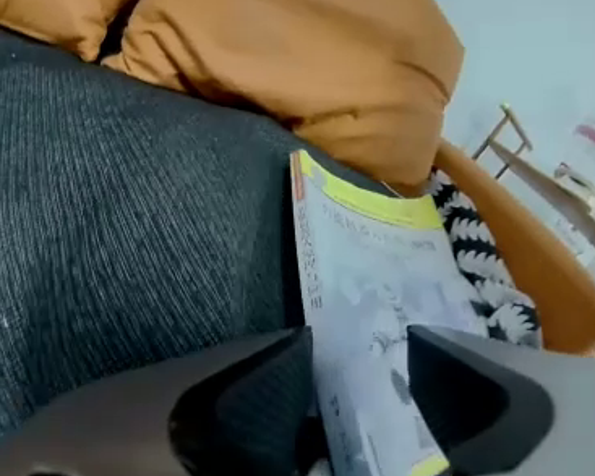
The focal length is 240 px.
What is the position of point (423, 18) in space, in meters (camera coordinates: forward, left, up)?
(0.261, -0.183, 0.350)

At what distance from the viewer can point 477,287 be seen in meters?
0.288

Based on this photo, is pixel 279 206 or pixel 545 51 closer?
pixel 279 206

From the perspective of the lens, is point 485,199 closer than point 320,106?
No

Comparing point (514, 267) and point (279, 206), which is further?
point (514, 267)

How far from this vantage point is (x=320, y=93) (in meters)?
0.270

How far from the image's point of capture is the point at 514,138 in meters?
0.661

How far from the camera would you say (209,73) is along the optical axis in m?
0.228

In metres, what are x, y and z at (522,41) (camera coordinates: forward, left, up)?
(0.418, -0.693, 0.631)

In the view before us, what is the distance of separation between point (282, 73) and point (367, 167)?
0.185 meters

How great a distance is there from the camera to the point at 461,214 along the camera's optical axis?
36.3cm

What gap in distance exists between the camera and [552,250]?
25.8cm

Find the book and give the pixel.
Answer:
[368,339]

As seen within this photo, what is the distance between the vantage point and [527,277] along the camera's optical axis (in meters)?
0.282

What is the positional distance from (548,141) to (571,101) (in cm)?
25.5

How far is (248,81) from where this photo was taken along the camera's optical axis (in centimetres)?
24.2

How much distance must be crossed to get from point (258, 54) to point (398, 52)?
0.210m

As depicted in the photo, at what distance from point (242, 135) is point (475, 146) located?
0.949m
